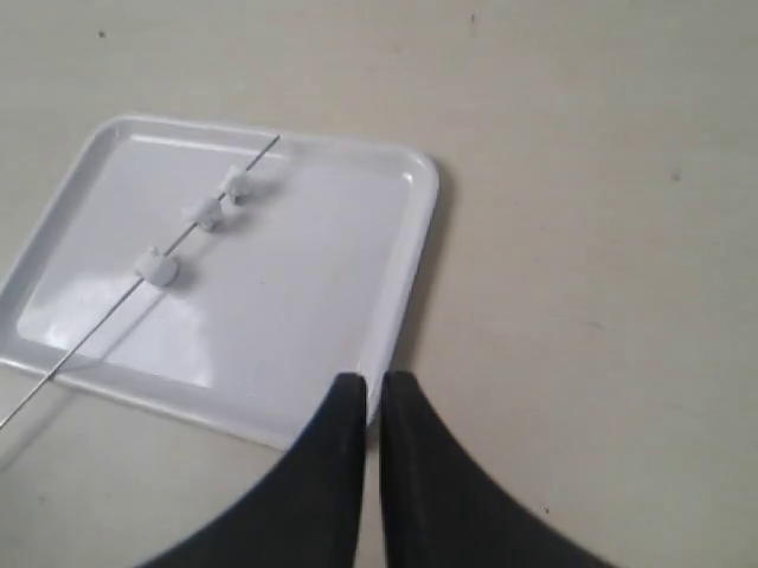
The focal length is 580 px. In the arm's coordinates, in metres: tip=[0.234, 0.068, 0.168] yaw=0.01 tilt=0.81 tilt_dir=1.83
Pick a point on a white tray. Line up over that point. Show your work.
White tray: pixel (288, 298)
Where the gripper would land: (459, 476)
Error right in the picture ≈ -0.096 m
Error up in the picture ≈ 0.097 m
Picture right, in the arm's axes = (cos(yaw), sin(yaw)) = (cos(0.01), sin(0.01)) = (1.000, 0.010)
Picture up, in the arm's axes = (-sin(yaw), cos(yaw)) = (-0.010, 1.000)
Move = error right × picture right + error up × picture up = -0.096 × (1.000, 0.010) + 0.097 × (-0.010, 1.000) = (-0.097, 0.096) m
Goal = tip + move = (0.234, 0.068) + (-0.097, 0.096) = (0.137, 0.164) m
Distance to move = √((-0.097)² + 0.096²) = 0.136 m
Lined up already (within 0.02 m)? 0.136 ≥ 0.02, so no
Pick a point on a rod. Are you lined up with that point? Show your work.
Rod: pixel (45, 379)
Where the gripper would land: (459, 476)
Error right in the picture ≈ -0.236 m
Error up in the picture ≈ 0.053 m
Picture right, in the arm's axes = (cos(yaw), sin(yaw)) = (cos(0.01), sin(0.01)) = (1.000, 0.010)
Picture up, in the arm's axes = (-sin(yaw), cos(yaw)) = (-0.010, 1.000)
Move = error right × picture right + error up × picture up = -0.236 × (1.000, 0.010) + 0.053 × (-0.010, 1.000) = (-0.237, 0.051) m
Goal = tip + move = (0.234, 0.068) + (-0.237, 0.051) = (-0.003, 0.119) m
Distance to move = √((-0.237)² + 0.051²) = 0.242 m
Lined up (within 0.02 m)? 0.242 ≥ 0.02, so no
